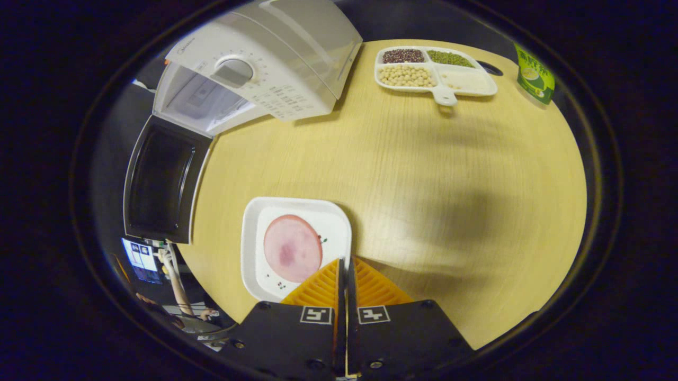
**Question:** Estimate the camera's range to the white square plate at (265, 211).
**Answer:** approx. 200 millimetres

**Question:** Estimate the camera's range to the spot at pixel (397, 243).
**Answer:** approx. 133 millimetres

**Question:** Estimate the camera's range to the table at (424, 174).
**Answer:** approx. 135 millimetres

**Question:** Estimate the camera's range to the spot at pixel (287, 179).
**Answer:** approx. 201 millimetres

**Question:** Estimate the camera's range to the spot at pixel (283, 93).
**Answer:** approx. 134 millimetres

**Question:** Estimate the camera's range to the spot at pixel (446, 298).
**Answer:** approx. 101 millimetres

